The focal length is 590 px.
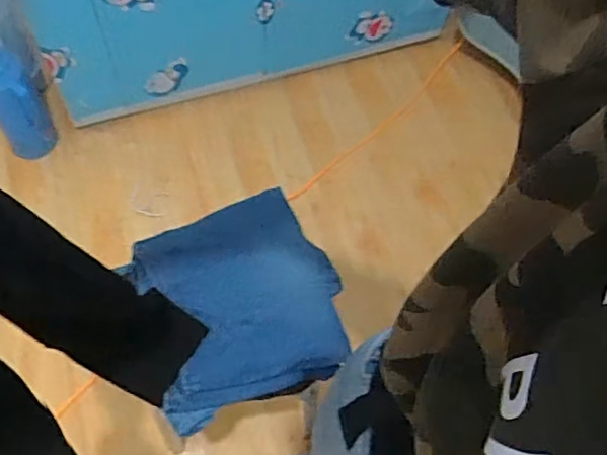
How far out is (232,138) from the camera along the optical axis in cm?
164.6

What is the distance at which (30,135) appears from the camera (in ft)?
4.599

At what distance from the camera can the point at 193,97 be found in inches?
62.83

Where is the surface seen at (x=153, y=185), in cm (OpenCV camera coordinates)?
(-39.2, -10.9, 151.0)

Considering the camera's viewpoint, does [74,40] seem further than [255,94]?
No

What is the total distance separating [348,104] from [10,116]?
928mm

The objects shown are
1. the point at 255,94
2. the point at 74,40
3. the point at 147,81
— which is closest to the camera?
the point at 74,40

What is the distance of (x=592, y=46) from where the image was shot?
202mm

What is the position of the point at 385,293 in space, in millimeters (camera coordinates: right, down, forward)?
(196, 159, 1447)

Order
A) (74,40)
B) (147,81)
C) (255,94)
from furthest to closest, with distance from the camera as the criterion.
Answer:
(255,94) → (147,81) → (74,40)

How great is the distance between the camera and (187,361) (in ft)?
2.633

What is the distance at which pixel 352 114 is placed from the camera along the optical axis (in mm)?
1764

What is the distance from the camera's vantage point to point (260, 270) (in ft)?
2.826

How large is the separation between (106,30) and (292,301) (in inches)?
33.98

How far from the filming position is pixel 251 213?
3.002ft

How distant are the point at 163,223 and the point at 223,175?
0.220 m

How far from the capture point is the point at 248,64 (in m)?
1.590

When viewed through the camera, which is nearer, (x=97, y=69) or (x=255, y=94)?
(x=97, y=69)

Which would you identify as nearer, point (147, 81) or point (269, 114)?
point (147, 81)

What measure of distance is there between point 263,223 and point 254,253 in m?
0.062

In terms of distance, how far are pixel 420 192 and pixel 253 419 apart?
700 millimetres

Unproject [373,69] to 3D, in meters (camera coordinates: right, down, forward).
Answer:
(0.199, -0.456, 1.723)

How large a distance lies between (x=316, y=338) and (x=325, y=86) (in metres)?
1.050
